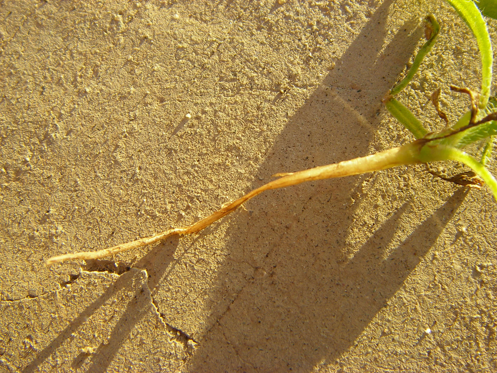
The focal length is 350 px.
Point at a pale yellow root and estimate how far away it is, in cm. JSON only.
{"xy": [284, 182], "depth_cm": 7.3}
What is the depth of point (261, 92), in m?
0.087
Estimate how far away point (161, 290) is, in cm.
8.1
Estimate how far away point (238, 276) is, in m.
0.080
